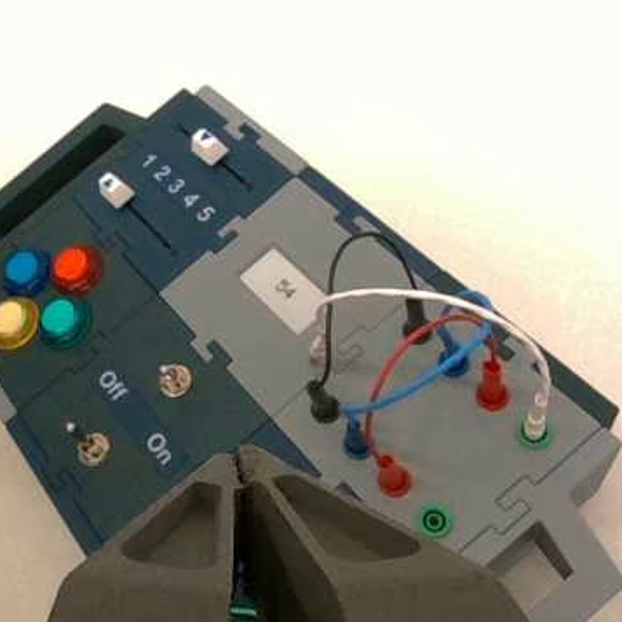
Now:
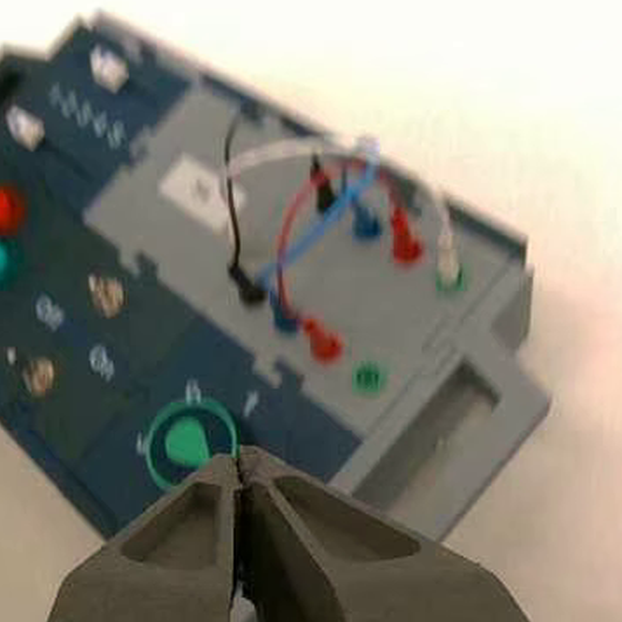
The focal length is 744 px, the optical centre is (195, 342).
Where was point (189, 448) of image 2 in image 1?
hidden
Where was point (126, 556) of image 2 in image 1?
on the gripper
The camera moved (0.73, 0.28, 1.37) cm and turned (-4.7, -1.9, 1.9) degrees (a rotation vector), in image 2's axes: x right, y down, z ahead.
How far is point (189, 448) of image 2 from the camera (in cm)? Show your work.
In image 1: hidden, so can't triangulate
Estimated depth ≈ 31.4 cm
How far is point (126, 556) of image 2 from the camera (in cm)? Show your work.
In image 1: it moves with the camera, so can't triangulate
Estimated depth ≈ 8.9 cm
